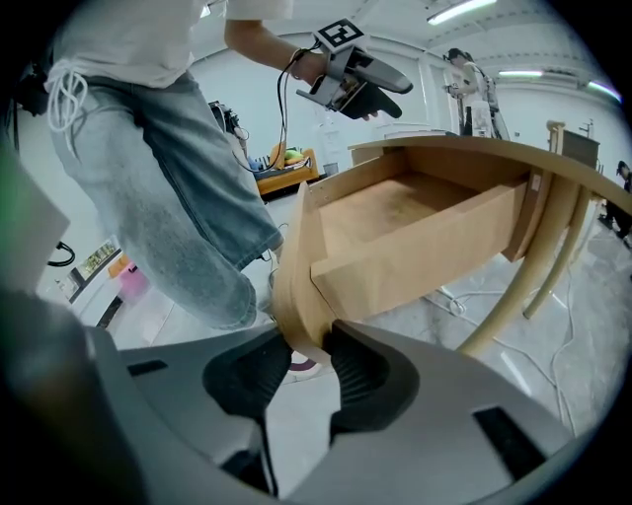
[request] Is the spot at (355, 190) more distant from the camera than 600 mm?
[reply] No
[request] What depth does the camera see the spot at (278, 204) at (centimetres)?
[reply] Its depth is about 177.6 cm.
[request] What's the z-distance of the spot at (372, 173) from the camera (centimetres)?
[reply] Looks like 37.2 cm.
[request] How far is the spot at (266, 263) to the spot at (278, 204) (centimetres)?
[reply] 115.2 cm
